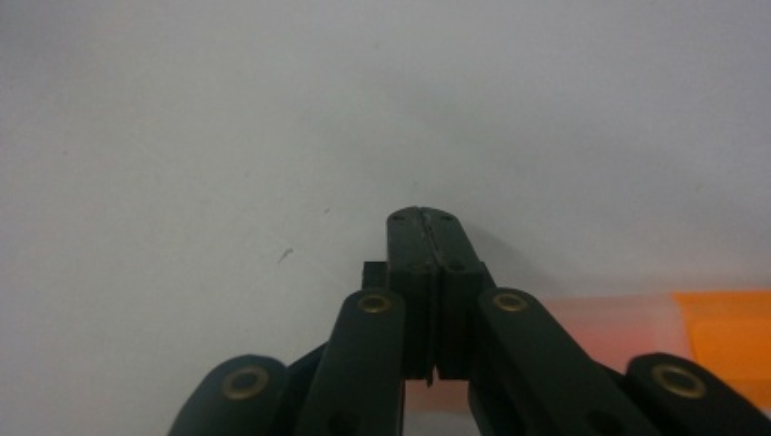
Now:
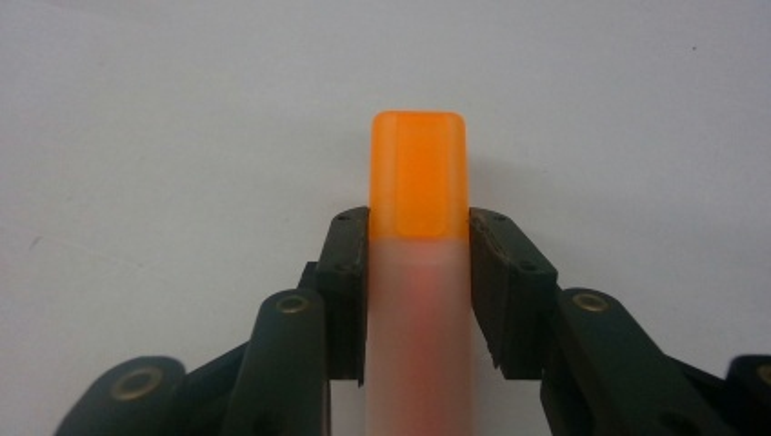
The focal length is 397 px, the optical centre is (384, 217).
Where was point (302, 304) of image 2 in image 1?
on the gripper
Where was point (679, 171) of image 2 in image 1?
out of view
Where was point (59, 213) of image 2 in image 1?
[312, 214]
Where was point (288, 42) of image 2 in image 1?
[623, 50]
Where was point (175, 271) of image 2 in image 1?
hidden
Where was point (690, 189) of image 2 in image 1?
out of view
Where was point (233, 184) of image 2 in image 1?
[531, 239]
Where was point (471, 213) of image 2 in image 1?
moved
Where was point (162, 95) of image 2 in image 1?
[446, 88]
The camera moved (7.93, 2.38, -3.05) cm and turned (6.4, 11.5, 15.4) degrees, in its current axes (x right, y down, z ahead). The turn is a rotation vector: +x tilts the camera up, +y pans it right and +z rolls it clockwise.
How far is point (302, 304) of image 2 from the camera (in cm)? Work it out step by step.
Match in image 1: it moves with the camera, so can't triangulate
Depth: about 7.1 cm
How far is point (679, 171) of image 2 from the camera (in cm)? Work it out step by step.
Match in image 1: out of view, so can't triangulate
Depth: about 14.5 cm
